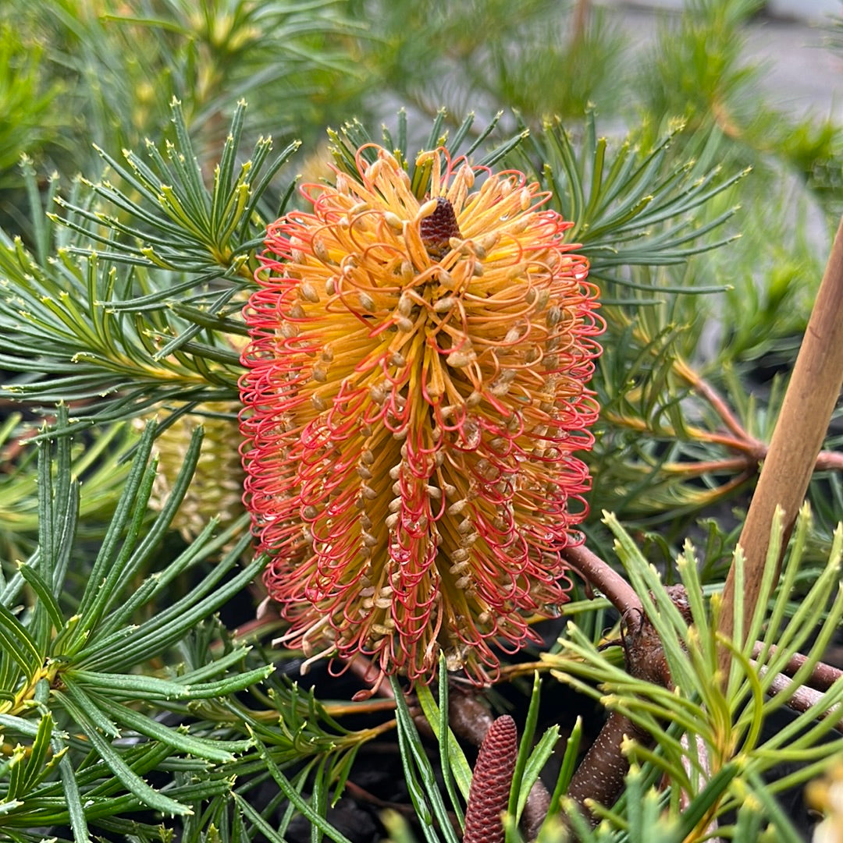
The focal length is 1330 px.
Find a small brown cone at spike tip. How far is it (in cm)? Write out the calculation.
Position in the image: (439, 229)
Edges: (434, 259), (444, 196)
Size in pixels = sqrt((444 - 434)^2 + (259 - 196)^2) = 64 px
True size ≈ 1.5 cm
Distance from the camera = focal length * true size / size in pixels = 1330 * 1.5 / 64 = 31.2 cm
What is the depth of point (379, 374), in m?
0.321
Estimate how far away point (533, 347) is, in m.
0.319
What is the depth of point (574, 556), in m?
0.346
